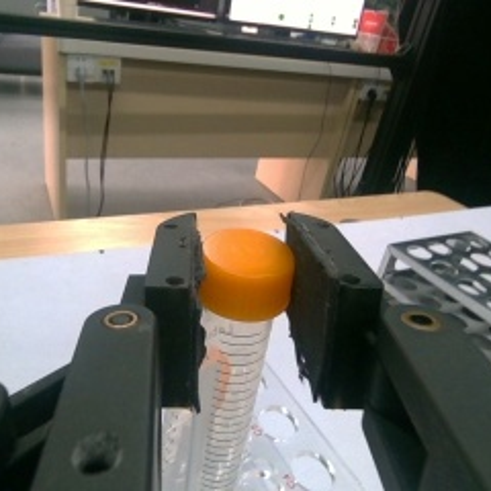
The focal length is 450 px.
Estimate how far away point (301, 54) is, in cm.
132.7
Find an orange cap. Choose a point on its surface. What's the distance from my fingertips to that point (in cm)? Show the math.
Where the fingertips would meet: pixel (235, 253), depth: about 11.2 cm
Orange cap: pixel (246, 287), depth: about 9.1 cm
Ahead = object depth - fingertip depth = 9.1 - 11.2 = -2.1 cm
Right of the fingertips: about 0.0 cm
Down from the fingertips: about 0.7 cm
Total distance = sqrt(ahead^2 + right^2 + down^2) = sqrt((-2.1)^2 + 0.0^2 + 0.7^2) = 2.2 cm
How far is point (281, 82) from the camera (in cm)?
164.2
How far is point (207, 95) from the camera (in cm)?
158.4
